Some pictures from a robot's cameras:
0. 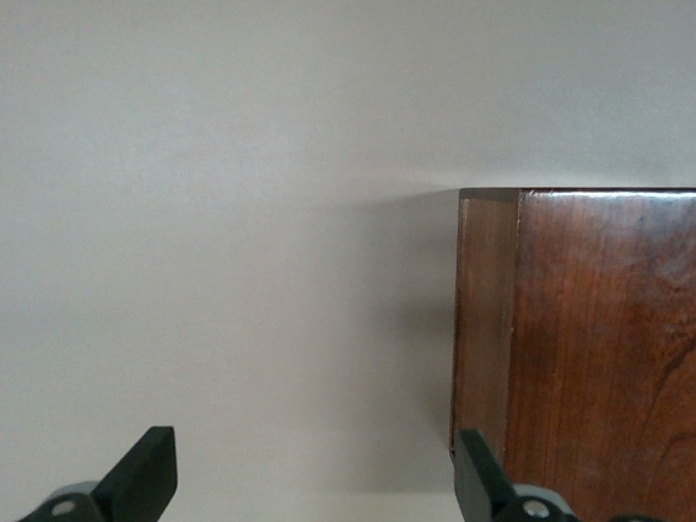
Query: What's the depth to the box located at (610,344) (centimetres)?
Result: 38.4 cm
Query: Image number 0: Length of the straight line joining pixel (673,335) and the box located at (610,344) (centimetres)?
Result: 5.1 cm
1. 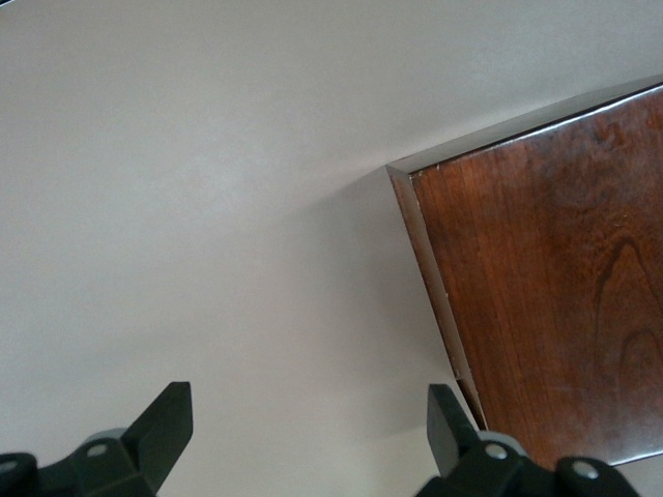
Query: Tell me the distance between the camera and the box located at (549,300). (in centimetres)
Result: 35.7 cm
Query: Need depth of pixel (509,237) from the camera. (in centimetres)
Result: 34.4 cm
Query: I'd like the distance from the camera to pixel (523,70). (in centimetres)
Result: 50.1 cm
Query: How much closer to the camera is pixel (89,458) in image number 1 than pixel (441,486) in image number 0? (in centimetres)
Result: 52.9 cm
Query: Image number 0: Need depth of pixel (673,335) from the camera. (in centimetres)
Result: 38.3 cm
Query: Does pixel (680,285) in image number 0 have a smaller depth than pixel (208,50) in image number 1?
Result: Yes
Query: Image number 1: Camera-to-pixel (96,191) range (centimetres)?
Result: 55.6 cm
